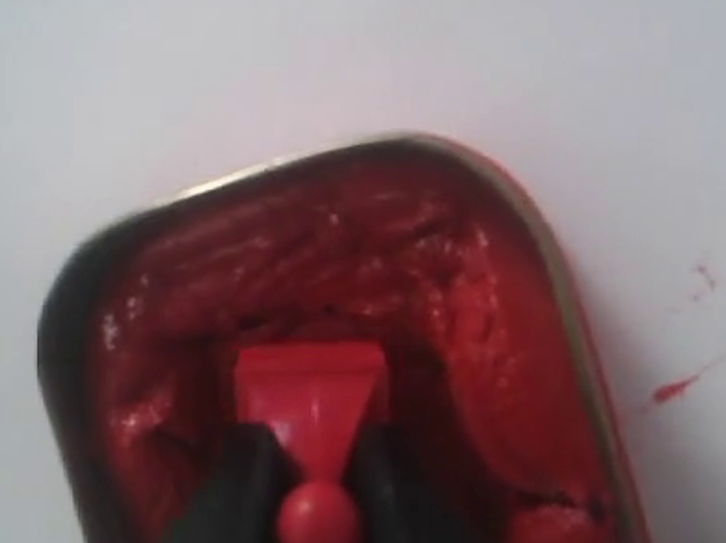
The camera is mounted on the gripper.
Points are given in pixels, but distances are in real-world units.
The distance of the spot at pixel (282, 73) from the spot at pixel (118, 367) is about 6 cm.
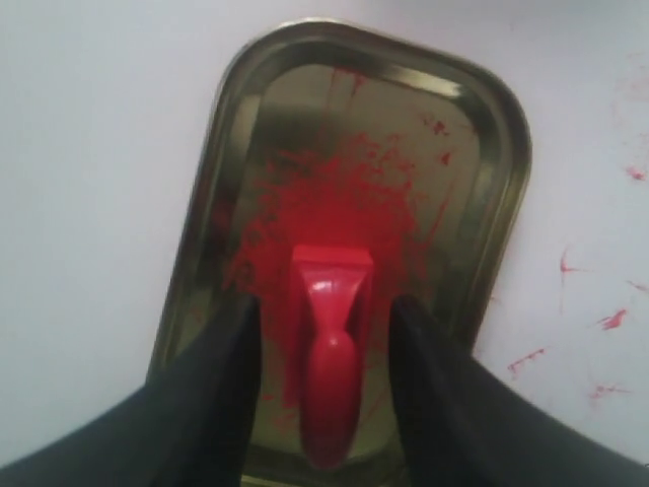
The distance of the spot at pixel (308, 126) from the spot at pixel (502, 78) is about 6 cm.
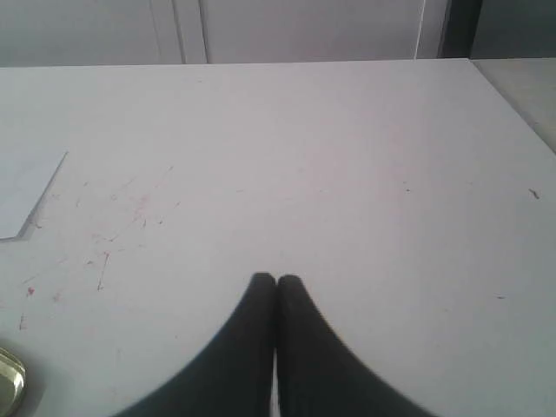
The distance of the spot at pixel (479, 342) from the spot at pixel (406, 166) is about 21 cm.
